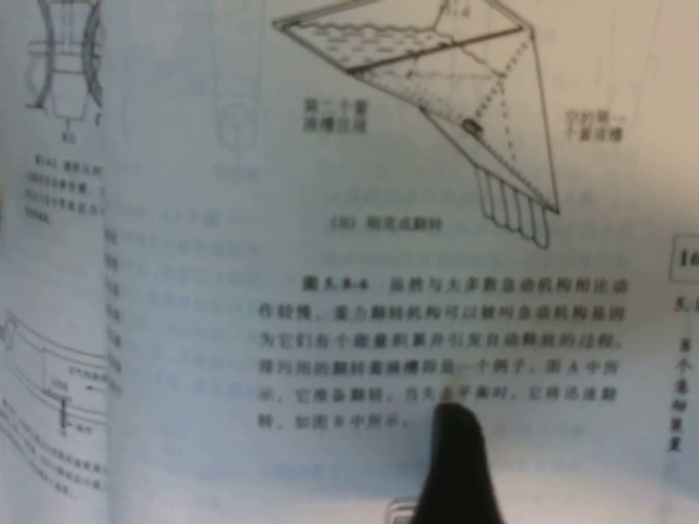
lens-to-pixel column 413, row 157 distance: 12 centimeters
pixel column 236, row 42 depth: 12 centimeters
pixel column 507, row 500 depth (from camera): 13 centimeters
distance from camera to pixel column 570, row 221: 12 centimeters
